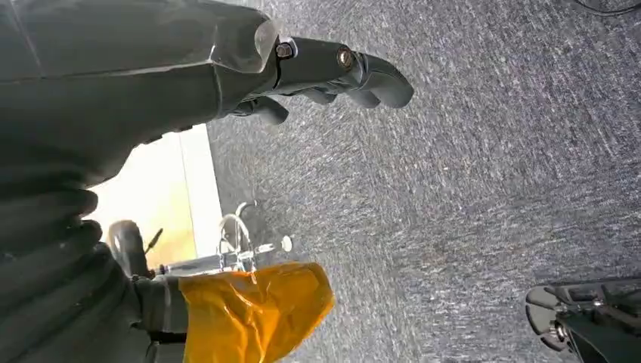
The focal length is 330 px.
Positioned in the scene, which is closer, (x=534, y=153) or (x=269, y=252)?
(x=534, y=153)

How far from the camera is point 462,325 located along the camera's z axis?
634 millimetres

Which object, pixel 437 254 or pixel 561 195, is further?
pixel 437 254

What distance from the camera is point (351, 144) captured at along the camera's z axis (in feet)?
2.740

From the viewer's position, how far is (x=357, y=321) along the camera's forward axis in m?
0.851

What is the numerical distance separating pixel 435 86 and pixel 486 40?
0.387ft

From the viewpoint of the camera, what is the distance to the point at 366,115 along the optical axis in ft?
2.595

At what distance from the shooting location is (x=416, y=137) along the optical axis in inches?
27.11

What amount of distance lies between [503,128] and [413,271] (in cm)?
34.8

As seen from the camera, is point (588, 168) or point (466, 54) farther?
point (466, 54)

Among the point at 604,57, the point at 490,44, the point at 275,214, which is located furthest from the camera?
the point at 275,214

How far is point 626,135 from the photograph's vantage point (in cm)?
44.2

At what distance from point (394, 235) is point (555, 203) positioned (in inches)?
13.02

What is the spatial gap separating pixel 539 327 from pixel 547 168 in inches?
10.12

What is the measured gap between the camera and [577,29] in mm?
475

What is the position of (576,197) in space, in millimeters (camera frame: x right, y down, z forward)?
(380, 21, 486)

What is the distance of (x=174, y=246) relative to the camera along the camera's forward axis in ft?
4.147

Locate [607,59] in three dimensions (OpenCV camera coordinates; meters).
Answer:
(0.397, -0.175, 0.452)

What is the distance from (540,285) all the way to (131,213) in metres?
1.261

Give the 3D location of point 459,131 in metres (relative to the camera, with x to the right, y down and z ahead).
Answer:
(0.256, -0.098, 0.617)

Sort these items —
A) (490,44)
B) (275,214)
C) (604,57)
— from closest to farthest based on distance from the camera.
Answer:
(604,57) → (490,44) → (275,214)

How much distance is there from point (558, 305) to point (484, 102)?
0.352 m

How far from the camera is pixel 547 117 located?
0.509 metres
